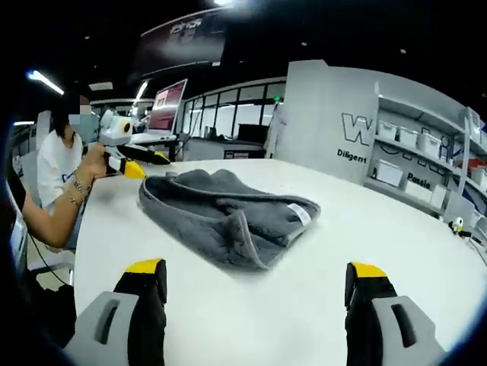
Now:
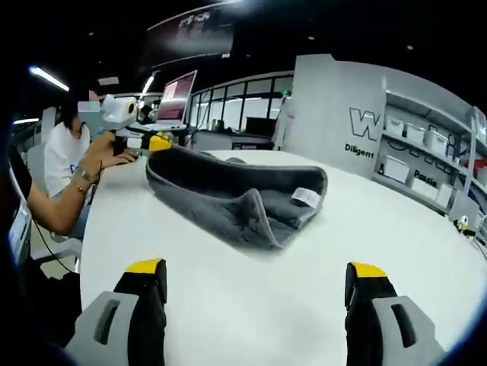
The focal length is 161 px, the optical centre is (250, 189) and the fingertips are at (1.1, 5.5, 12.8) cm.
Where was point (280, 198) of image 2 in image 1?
[269, 216]
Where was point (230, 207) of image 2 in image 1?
[217, 227]
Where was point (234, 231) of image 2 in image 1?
[221, 253]
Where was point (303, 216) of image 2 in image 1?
[292, 234]
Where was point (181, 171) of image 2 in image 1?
[170, 190]
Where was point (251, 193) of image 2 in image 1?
[237, 215]
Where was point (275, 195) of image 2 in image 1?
[263, 213]
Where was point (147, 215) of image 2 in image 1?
[136, 231]
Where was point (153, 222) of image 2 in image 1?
[142, 239]
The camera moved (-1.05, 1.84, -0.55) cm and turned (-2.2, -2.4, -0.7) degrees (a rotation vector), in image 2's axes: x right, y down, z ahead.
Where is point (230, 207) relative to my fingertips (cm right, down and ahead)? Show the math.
Same point in image 1: (217, 227)
Lens distortion: small
Corrected for the turn = (217, 227) rotated by (2.2, 2.4, 0.7) degrees = (224, 220)
Disparity in y = 220 - 207 = 13 px
Pixels from centre = 220 - 189 = 31 px
Depth = (focal length · move down - pixels from centre · move ahead) / disparity = (161 · 1.84 - 31 · (-0.55)) / 13 = (296.24 - (-17.05)) / 13 = 313.29 / 13 = 24.1 cm
Right of the camera ≈ -3.2 cm
Down from the camera ≈ 2.8 cm
Offset = (right, down, depth) - fingertips = (-3.2, 2.8, 24.1) - (1.1, 5.5, 12.8) = (-4.3, -2.7, 11.3) cm
Is that point where the fingertips would close? no
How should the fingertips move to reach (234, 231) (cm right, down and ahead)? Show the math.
Same point in image 1: (221, 253)
Lens distortion: too large to triangulate
Depth ≈ 21.1 cm
Right of the camera ≈ -2.2 cm
Down from the camera ≈ 5.7 cm
Offset = (right, down, depth) - fingertips = (-2.2, 5.7, 21.1) - (1.1, 5.5, 12.8) = (-3.3, 0.2, 8.3) cm
Is that point where the fingertips would close? no
